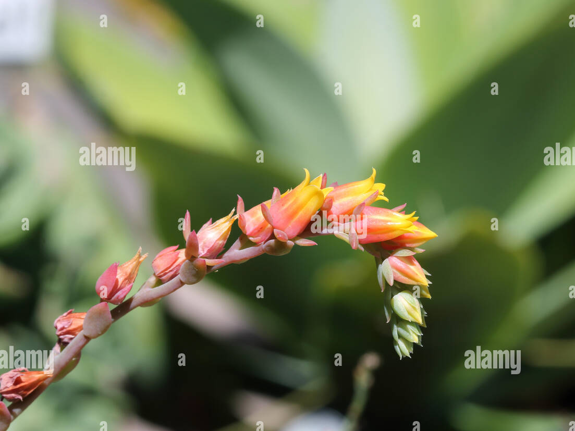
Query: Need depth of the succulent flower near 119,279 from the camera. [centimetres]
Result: 15.5 centimetres
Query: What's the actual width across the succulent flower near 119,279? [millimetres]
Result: 6 millimetres
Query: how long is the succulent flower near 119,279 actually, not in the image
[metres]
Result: 0.012 metres
